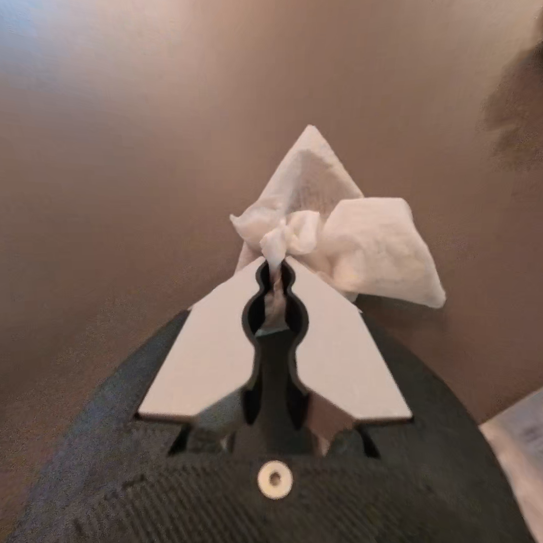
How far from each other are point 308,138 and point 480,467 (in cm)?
15.9

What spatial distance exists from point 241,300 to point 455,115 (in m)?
0.165

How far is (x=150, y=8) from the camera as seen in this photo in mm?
235

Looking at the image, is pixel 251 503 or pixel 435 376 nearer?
pixel 251 503

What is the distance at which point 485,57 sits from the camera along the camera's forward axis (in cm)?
16.9

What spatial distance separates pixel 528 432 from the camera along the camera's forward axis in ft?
0.400

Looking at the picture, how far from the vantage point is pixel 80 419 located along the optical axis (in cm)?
6.2

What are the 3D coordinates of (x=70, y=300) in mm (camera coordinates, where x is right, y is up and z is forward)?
(-129, -20, 186)

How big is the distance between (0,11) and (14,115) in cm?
12.0

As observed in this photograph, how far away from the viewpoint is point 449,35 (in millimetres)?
177

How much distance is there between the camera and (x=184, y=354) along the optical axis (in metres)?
0.078

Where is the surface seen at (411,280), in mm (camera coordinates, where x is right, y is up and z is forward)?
(63, -5, 126)

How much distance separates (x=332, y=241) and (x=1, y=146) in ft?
0.889

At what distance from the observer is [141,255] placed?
18.4 centimetres

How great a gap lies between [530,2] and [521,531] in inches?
10.28

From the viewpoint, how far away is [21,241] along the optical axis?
205 millimetres

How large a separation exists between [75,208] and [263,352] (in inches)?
5.66

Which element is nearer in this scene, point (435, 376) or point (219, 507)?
point (219, 507)

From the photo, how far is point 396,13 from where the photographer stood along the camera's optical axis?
188 millimetres

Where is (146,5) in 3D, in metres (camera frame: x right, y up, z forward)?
(-0.098, 0.208, 0.236)
